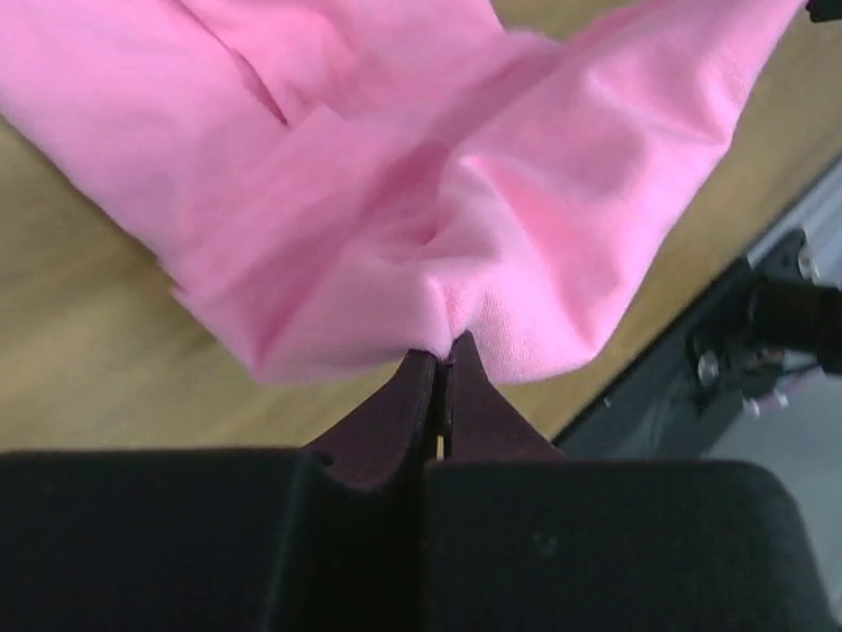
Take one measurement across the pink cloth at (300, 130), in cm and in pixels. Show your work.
Physical size ≈ 23.6 cm
Edges: (22, 129), (730, 134)
Size in pixels = √((730 − 22)² + (134 − 129)²) = 708 px
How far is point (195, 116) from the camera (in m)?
0.24
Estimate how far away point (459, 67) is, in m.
0.29
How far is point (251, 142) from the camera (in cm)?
25.8
